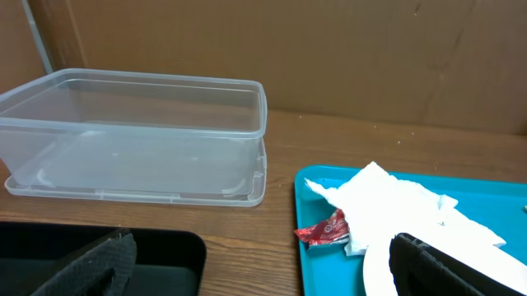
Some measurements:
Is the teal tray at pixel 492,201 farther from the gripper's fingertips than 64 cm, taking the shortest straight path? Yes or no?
no
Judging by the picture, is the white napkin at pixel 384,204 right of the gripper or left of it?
right
